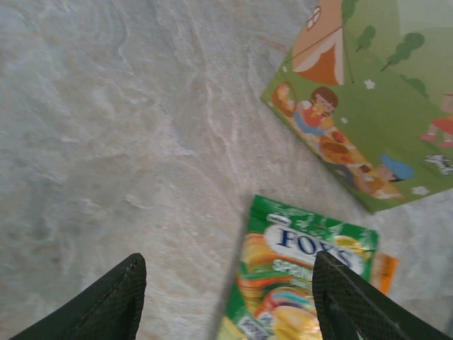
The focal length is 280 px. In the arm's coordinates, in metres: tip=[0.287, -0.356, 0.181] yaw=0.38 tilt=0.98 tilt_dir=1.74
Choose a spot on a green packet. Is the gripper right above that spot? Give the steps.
Green packet: at (304, 272)
Where the gripper would land: (169, 294)
Error right in the image ≈ 0.117 m
Error up in the image ≈ 0.018 m
Image right, in the arm's axes = (cos(yaw), sin(yaw)) = (cos(0.38), sin(0.38)) = (0.929, 0.371)
Image up, in the arm's axes = (-sin(yaw), cos(yaw)) = (-0.371, 0.929)
Move = error right × image right + error up × image up = 0.117 × (0.929, 0.371) + 0.018 × (-0.371, 0.929) = (0.102, 0.060) m
Target = tip + move = (0.287, -0.356) + (0.102, 0.060) = (0.389, -0.296) m
Distance to move = √(0.102² + 0.060²) = 0.118 m
Lined up (within 0.02 m)? 0.118 ≥ 0.02, so no
